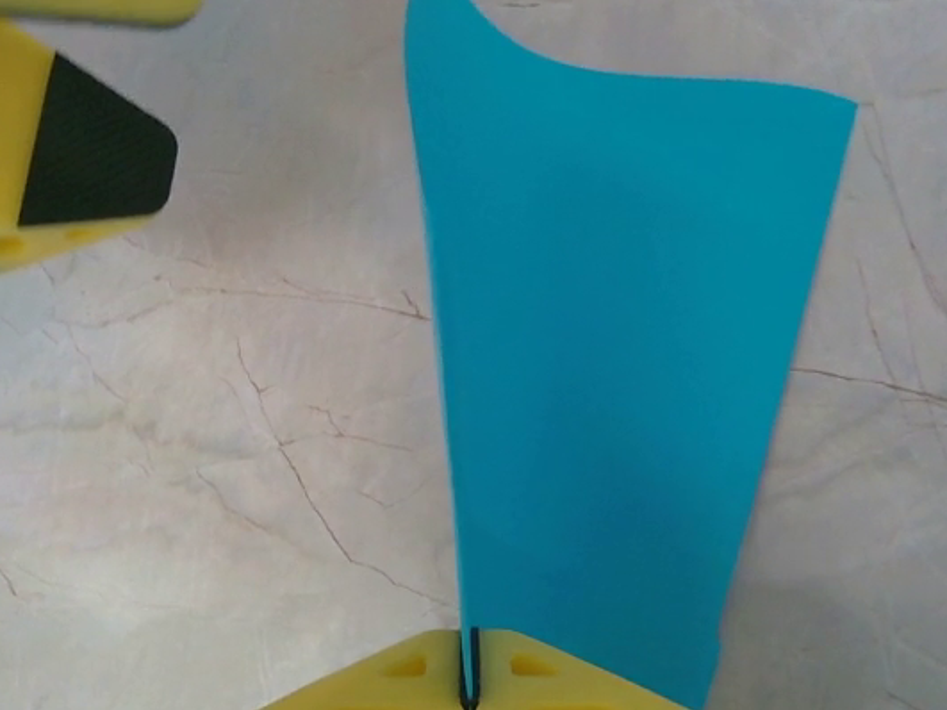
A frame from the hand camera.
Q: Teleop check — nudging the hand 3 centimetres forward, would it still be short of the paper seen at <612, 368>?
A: Yes
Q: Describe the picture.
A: Yellow gripper fingers hold the edge of a blue sheet over a pale, veined surface, with a yellow and black object at the upper left.
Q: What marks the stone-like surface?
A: Thin brown vein-like lines
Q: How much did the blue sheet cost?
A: The photo doesn't show what the blue sheet cost.
